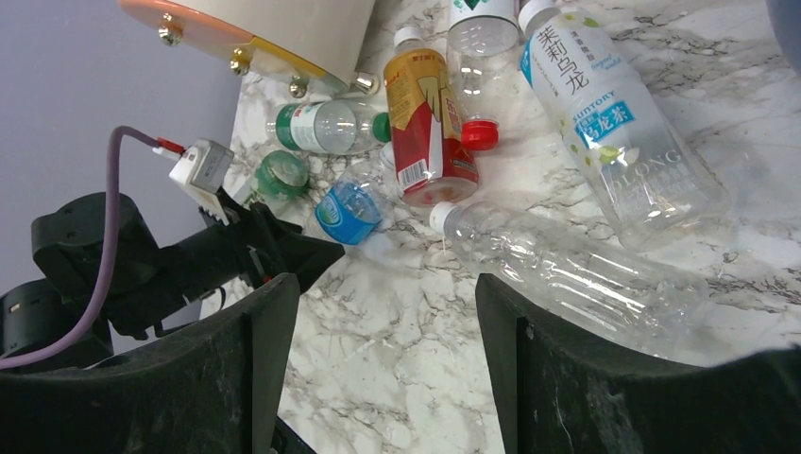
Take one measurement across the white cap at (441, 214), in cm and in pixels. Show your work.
Physical span ≈ 2.8 cm
Opposite edges: (433, 229), (448, 202)
Span in pixels = √((448 - 433)² + (229 - 202)²) = 31 px
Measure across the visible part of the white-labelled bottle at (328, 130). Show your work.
Physical span ≈ 6.0 cm
Opposite edges: (328, 101), (328, 153)
Span in pixels = 153 - 101 = 52 px
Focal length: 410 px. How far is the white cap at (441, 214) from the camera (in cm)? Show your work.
Depth = focal length · physical span / span in pixels = 410 · 2.8 / 31 = 37.0 cm
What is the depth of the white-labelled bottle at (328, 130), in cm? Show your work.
Depth = focal length · physical span / span in pixels = 410 · 6.0 / 52 = 47.3 cm
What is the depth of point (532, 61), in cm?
30.5
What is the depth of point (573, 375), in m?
0.066
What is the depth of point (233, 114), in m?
0.803
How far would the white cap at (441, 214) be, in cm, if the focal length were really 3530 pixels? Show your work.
Depth = focal length · physical span / span in pixels = 3530 · 2.8 / 31 = 318.8 cm
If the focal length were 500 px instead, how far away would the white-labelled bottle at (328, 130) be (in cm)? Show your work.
Depth = focal length · physical span / span in pixels = 500 · 6.0 / 52 = 57.7 cm
